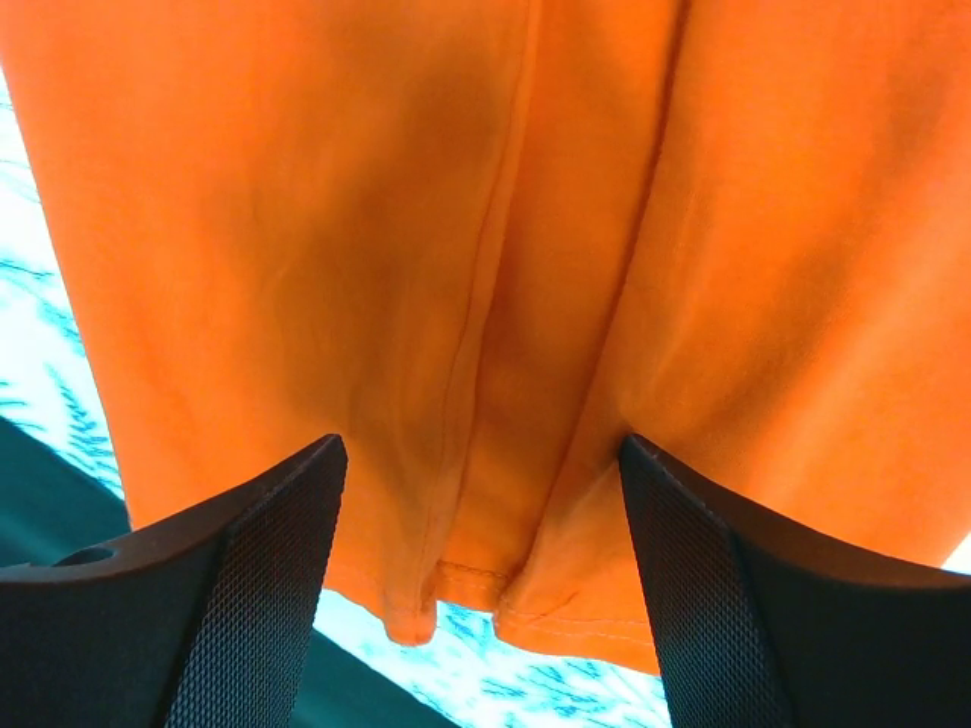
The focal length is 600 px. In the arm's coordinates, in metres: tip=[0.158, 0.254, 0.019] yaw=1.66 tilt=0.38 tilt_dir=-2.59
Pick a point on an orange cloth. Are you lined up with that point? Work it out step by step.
Orange cloth: at (480, 238)
Where the gripper would land: (483, 439)
Gap right in the picture ≈ 0.000 m
Gap up in the picture ≈ 0.052 m
Picture right, in the arm's axes = (cos(yaw), sin(yaw)) = (cos(1.66), sin(1.66)) = (-0.089, 0.996)
Picture up, in the arm's axes = (-sin(yaw), cos(yaw)) = (-0.996, -0.089)
Move = gap right × picture right + gap up × picture up = 0.000 × (-0.089, 0.996) + 0.052 × (-0.996, -0.089) = (-0.052, -0.005) m
Goal = tip + move = (0.158, 0.254) + (-0.052, -0.005) = (0.106, 0.249) m
Distance to move = √((-0.052)² + (-0.005)²) = 0.052 m
Lined up (within 0.02 m)? 0.052 ≥ 0.02, so no
